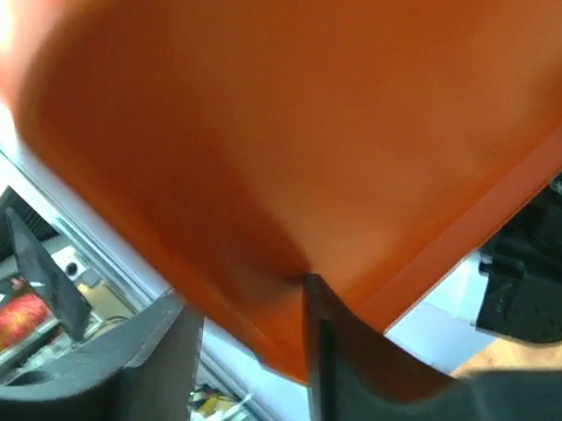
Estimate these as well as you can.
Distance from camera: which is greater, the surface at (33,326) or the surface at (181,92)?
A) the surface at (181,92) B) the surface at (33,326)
B
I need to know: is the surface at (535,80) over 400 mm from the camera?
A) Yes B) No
B
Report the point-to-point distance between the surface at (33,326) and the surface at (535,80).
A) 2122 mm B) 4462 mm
B
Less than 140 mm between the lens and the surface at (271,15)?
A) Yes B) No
A
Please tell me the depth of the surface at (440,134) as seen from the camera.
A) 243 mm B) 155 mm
B
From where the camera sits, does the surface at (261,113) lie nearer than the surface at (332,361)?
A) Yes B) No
B
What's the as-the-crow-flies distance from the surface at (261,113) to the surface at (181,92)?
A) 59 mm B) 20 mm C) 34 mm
B
